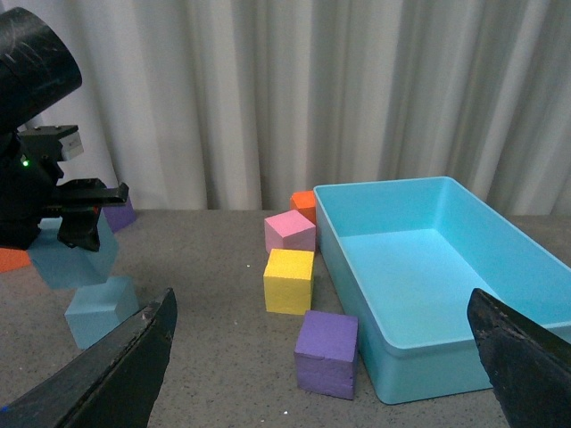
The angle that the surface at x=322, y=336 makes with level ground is 2°.
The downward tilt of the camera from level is 30°.
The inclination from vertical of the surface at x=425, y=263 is 90°.
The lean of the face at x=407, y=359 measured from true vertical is 9°.
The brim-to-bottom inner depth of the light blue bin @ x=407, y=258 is 0.098 m.
